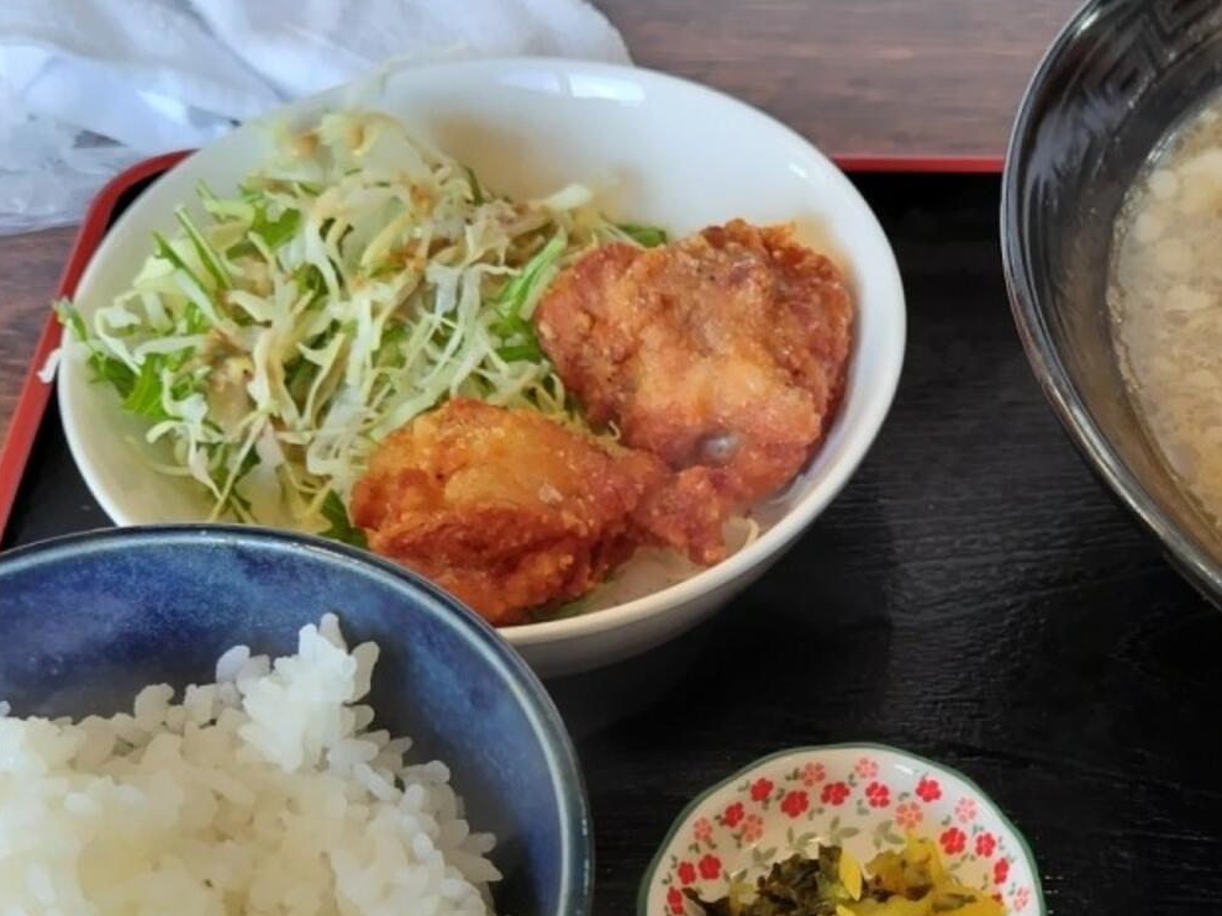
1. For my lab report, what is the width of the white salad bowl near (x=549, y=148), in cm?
15.3 cm
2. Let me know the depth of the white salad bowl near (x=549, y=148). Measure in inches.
16.1 in
